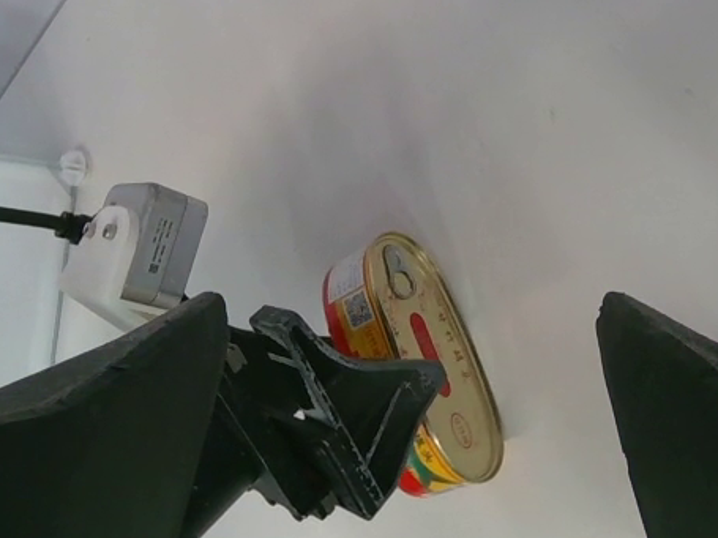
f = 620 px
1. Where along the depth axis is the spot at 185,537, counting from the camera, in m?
0.240 m or so.
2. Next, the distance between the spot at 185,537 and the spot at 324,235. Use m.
I get 0.242 m.
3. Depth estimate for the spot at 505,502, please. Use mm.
358 mm.
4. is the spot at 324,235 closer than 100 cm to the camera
Yes
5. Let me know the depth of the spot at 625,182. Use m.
The spot at 625,182 sits about 0.314 m away.
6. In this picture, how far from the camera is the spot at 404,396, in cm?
That's 29.4 cm.
